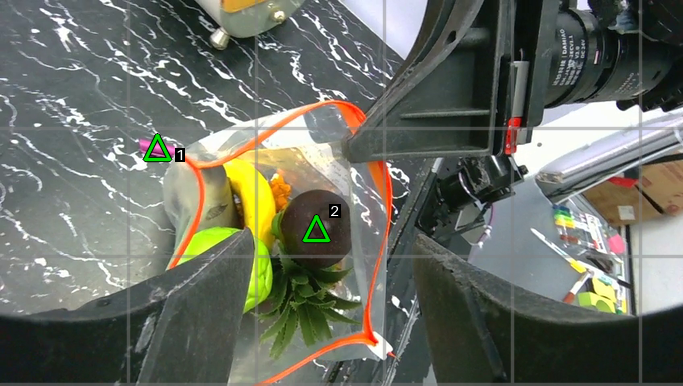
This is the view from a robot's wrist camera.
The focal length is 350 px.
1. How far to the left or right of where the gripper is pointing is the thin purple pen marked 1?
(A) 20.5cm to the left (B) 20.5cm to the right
(A) 20.5cm to the left
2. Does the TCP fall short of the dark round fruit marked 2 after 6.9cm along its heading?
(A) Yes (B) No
(B) No
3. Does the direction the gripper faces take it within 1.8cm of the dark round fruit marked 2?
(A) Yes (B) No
(B) No
